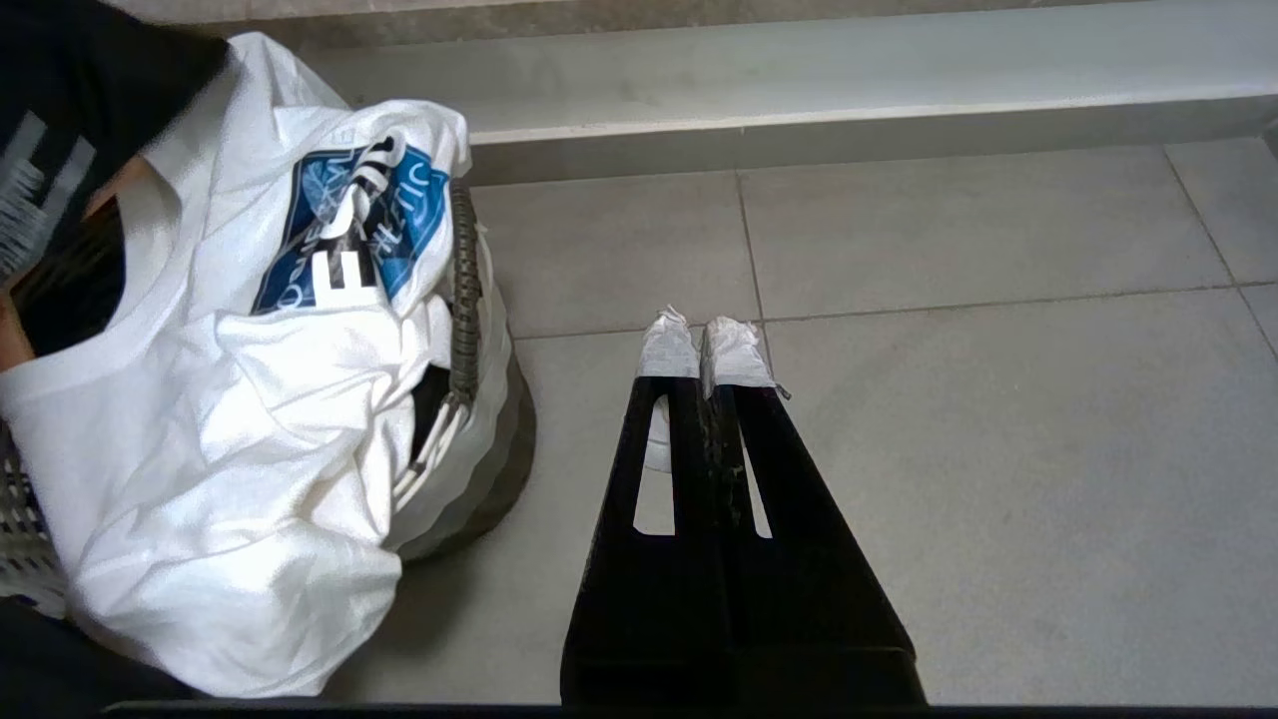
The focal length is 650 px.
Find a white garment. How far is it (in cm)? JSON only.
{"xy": [215, 422], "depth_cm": 35.0}
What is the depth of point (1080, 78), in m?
0.796
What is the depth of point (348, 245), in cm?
38.1
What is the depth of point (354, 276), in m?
0.380
